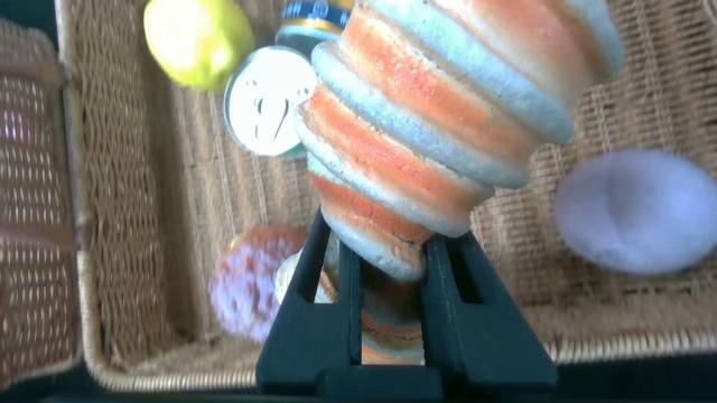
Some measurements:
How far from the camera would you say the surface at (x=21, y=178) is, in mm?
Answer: about 269 millimetres
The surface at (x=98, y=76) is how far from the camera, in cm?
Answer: about 25.0 centimetres
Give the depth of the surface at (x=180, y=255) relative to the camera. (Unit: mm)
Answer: about 278 millimetres
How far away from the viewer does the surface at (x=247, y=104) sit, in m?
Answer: about 0.230 metres
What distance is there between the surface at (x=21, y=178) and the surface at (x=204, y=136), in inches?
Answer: about 5.4 inches
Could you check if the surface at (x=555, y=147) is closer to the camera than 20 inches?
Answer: yep
